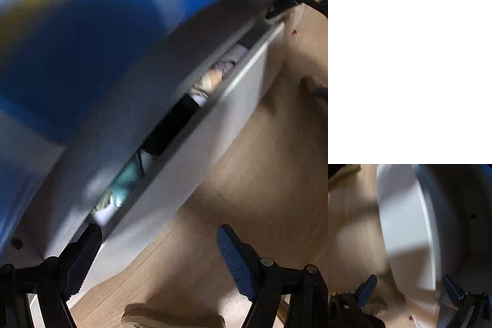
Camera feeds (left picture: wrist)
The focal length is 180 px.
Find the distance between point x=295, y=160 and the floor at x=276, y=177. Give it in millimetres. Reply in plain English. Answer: Roughly 68 mm in a straight line.
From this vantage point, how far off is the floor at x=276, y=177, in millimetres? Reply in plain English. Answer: The camera is 332 mm from the floor at x=276, y=177.
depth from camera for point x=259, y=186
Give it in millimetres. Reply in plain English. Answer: 340 mm, roughly.
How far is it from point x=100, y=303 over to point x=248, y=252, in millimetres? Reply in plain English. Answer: Straight line: 500 mm.
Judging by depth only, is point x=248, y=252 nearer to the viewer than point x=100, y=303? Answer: yes
